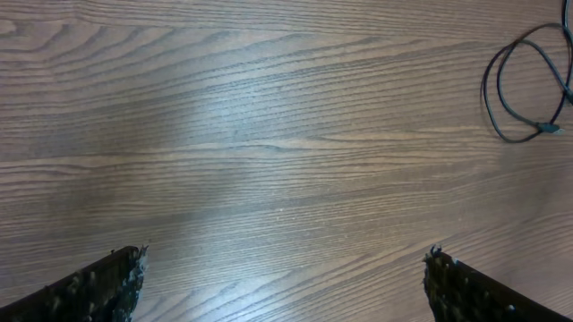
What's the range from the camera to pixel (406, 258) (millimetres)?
415
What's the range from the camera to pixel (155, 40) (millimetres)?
288
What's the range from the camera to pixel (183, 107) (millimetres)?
302
